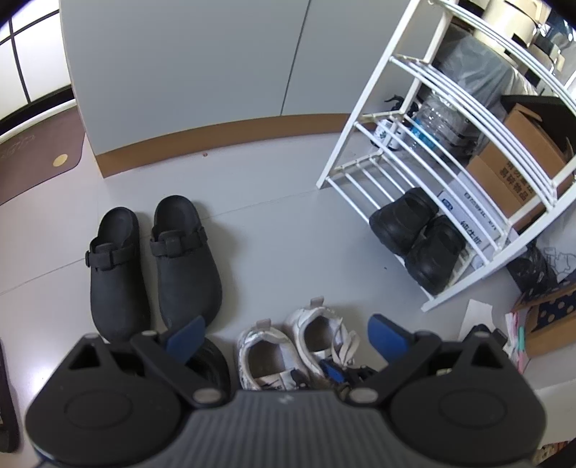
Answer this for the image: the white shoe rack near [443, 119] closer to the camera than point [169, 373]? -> Nope.
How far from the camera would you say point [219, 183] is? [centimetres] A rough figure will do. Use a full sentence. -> Point [219, 183] sits 62 centimetres from the camera.
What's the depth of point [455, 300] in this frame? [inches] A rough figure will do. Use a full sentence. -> The distance from the camera to point [455, 300] is 24 inches.
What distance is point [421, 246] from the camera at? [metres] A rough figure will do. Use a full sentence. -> The camera is separated from point [421, 246] by 0.53 metres.
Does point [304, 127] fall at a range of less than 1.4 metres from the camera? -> Yep.
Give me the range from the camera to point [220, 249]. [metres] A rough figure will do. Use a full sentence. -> From the viewpoint of this photo, point [220, 249] is 0.54 metres away.
